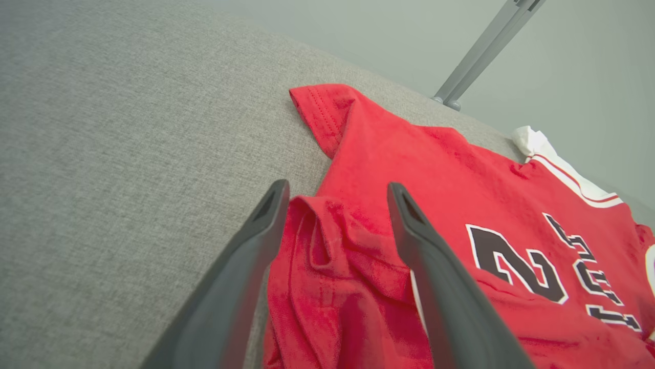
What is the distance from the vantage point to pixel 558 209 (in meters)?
0.226

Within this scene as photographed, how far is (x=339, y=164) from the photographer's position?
14.3 cm

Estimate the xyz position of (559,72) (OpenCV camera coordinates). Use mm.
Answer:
(509, -224, 526)

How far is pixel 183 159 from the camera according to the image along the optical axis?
0.134 m

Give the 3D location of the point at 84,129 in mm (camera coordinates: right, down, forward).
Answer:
(-127, -23, 125)

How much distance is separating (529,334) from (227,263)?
15.2 centimetres

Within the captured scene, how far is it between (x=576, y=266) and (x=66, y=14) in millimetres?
426

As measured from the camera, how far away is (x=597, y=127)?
604 mm

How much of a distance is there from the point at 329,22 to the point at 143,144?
49.8 centimetres

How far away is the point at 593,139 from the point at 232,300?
93.1cm

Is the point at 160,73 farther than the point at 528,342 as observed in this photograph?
Yes

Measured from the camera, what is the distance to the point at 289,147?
0.537ft

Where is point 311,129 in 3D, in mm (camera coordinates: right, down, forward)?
(-11, -31, 172)

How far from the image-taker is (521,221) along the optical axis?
19.3 cm

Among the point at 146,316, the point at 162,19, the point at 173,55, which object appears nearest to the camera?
the point at 146,316

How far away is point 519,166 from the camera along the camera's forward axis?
0.827ft

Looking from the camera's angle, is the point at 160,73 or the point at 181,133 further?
the point at 160,73

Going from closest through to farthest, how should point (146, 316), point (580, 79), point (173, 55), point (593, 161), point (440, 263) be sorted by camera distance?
point (440, 263) < point (146, 316) < point (173, 55) < point (580, 79) < point (593, 161)

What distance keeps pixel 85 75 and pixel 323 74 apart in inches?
6.91

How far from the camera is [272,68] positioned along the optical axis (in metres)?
0.213

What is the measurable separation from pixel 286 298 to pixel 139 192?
0.087 m

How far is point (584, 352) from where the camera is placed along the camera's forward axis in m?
0.127

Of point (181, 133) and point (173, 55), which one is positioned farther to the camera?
point (173, 55)
